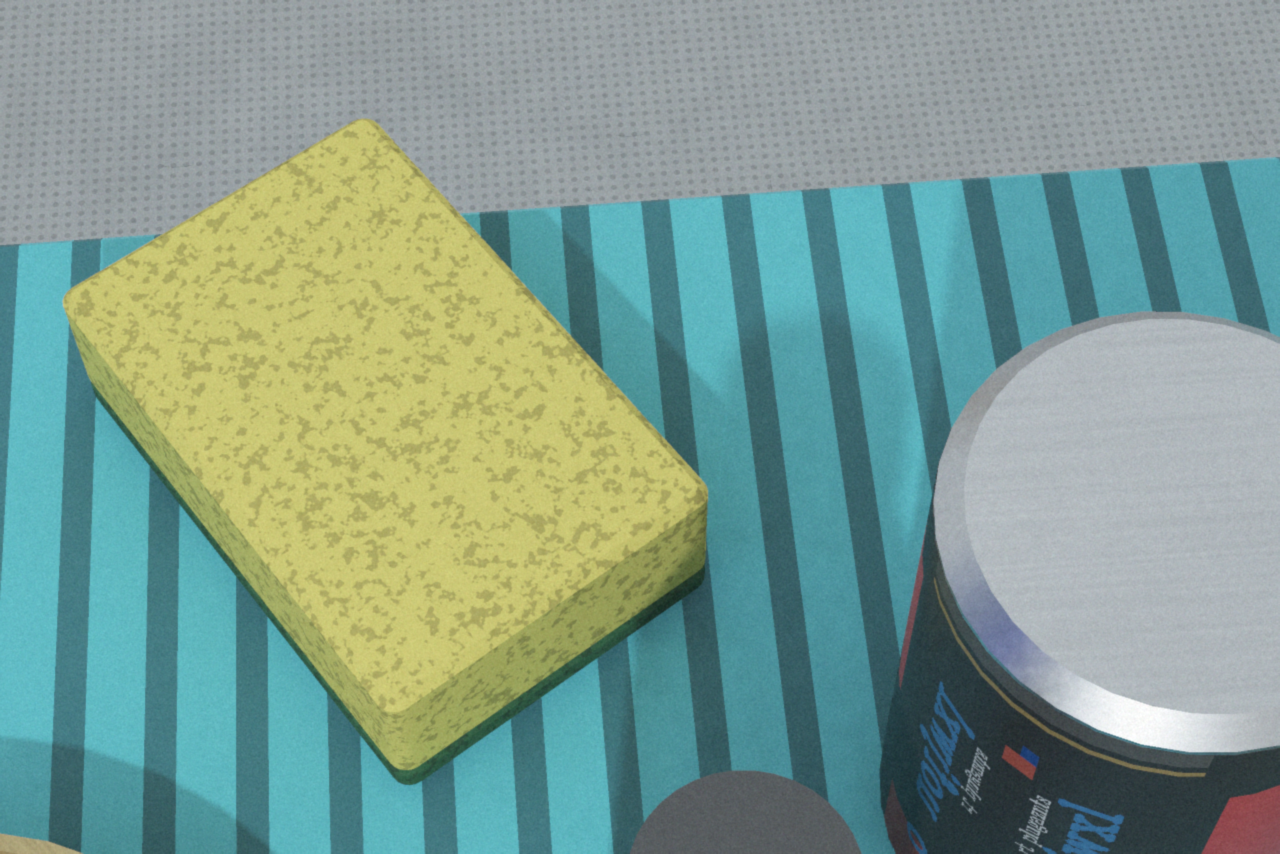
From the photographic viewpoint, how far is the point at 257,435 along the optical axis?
462 mm

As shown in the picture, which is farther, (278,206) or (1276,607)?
(278,206)

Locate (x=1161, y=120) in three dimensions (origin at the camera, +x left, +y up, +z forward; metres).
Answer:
(-0.340, 0.200, 1.646)

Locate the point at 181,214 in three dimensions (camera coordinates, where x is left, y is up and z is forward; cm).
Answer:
(29.2, 13.6, 160.9)

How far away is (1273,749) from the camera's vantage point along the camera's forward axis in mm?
354

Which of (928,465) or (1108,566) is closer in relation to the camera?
(1108,566)

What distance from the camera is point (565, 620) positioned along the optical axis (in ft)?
1.49

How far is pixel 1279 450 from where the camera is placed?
37.3cm

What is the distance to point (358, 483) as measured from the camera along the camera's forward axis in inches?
17.98

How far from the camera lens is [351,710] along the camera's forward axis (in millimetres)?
461

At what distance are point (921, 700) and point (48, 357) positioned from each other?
207 mm

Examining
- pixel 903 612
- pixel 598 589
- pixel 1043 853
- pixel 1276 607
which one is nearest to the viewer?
pixel 1276 607

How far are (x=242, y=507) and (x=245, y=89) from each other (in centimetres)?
124.4

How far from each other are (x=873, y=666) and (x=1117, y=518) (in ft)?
0.38

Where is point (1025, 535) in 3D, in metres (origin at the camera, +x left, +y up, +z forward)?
(-0.056, -0.016, 0.366)

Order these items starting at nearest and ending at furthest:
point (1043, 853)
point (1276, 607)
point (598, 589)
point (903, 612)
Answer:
1. point (1276, 607)
2. point (1043, 853)
3. point (598, 589)
4. point (903, 612)

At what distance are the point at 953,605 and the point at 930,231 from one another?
0.574 feet

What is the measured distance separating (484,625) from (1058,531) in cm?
11.8

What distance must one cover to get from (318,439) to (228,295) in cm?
3.7

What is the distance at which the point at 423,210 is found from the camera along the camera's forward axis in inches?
19.21

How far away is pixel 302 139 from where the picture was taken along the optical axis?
1.64m

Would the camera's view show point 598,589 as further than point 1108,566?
Yes

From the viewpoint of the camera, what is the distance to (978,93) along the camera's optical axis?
1.66 meters
